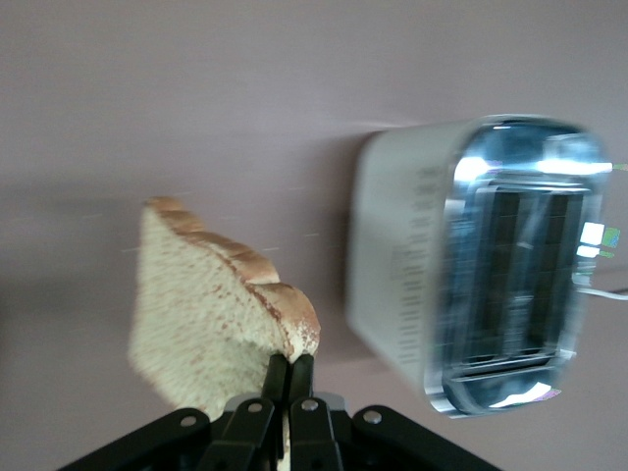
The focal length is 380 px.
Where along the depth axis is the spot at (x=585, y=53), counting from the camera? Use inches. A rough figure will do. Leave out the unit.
20
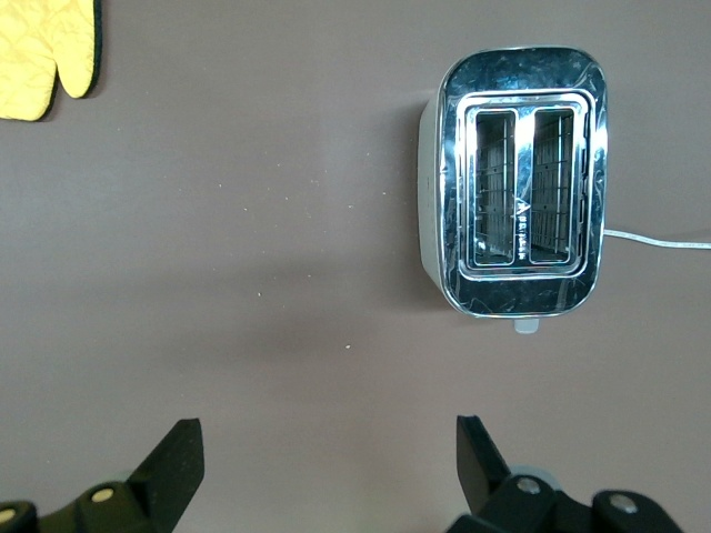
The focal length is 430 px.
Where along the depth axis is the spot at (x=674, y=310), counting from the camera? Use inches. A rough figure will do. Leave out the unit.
23
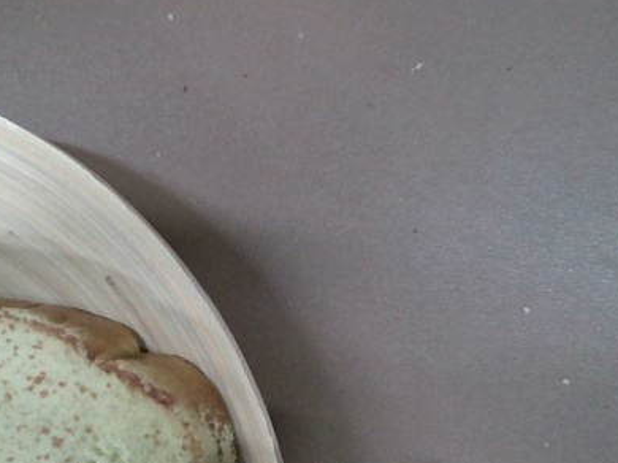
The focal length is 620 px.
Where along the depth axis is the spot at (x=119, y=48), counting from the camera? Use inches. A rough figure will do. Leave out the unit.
8
